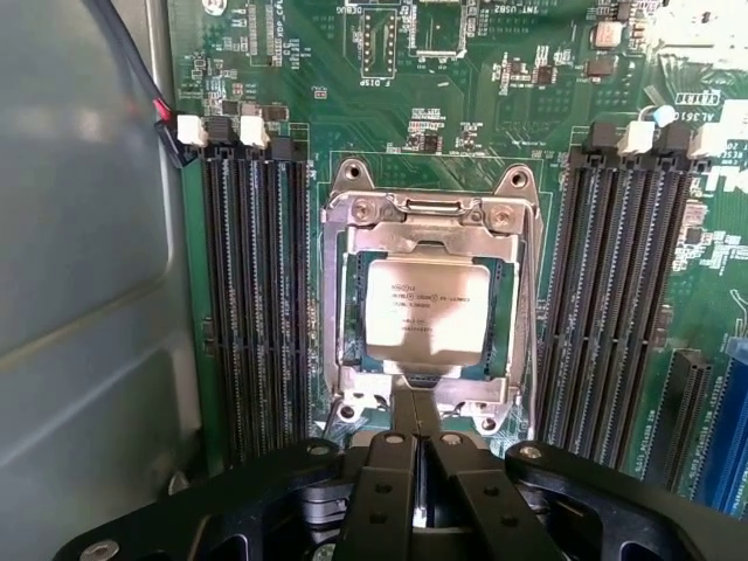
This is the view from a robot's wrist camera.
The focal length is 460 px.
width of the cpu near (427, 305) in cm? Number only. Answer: 4.3
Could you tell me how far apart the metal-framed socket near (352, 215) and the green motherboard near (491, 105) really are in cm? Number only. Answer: 5.8
